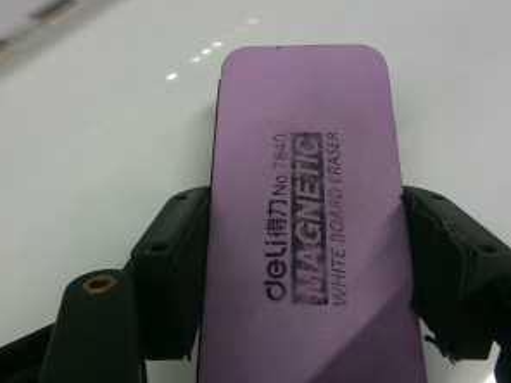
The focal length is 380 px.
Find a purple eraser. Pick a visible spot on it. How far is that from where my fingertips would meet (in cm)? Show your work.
Where the fingertips would meet: pixel (301, 228), depth ≈ 11.4 cm
Purple eraser: pixel (311, 340), depth ≈ 7.7 cm
Forward = object depth - fingertip depth = 7.7 - 11.4 = -3.7 cm
Right of the fingertips ≈ -0.1 cm
Down from the fingertips ≈ 2.1 cm
Straight-line distance = sqrt(forward^2 + right^2 + down^2) = sqrt((-3.7)^2 + (-0.1)^2 + 2.1^2) = 4.3 cm
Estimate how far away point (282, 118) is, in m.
0.097
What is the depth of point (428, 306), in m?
0.076
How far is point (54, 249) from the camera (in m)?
0.127
